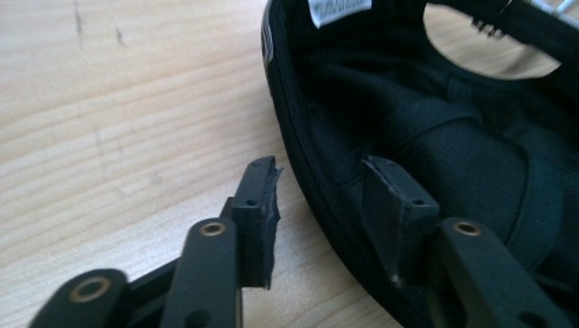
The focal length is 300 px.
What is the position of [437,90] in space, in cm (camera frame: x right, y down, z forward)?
(8.8, -4.3, 17.5)

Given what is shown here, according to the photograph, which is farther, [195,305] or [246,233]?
[246,233]

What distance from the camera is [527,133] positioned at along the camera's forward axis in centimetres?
16.4

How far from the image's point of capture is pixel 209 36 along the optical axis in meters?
0.185

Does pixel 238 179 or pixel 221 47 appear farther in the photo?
pixel 221 47

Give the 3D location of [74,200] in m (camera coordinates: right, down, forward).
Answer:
(-0.096, 0.016, 0.131)

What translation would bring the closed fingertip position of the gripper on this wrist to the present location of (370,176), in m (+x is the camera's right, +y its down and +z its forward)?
(0.016, -0.003, -0.019)

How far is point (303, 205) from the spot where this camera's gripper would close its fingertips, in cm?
2.9

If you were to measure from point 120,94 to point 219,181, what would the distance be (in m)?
0.075

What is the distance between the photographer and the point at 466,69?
0.186 meters

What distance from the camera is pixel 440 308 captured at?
64 mm

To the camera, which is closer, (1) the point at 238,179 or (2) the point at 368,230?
(2) the point at 368,230

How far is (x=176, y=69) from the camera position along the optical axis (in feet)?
0.559

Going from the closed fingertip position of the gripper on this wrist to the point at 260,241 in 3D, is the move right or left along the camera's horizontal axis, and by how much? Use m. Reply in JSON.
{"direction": "left", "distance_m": 0.017}

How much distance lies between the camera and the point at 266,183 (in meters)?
0.087

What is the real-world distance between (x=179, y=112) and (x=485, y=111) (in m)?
0.174

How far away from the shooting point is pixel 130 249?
124 millimetres

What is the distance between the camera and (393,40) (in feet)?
0.572

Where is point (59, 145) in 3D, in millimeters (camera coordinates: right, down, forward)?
(-111, -9, 142)

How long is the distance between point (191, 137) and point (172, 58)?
57mm

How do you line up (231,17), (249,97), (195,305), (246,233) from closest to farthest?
(195,305) < (246,233) < (249,97) < (231,17)

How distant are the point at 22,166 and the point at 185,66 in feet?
0.303

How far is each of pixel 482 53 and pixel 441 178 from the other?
15.6cm

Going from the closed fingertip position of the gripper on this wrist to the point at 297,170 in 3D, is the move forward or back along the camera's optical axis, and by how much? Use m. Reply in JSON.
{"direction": "back", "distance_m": 0.019}

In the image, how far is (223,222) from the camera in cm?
7.1

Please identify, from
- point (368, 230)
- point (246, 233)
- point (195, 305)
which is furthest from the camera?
point (368, 230)

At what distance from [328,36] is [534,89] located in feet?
0.429
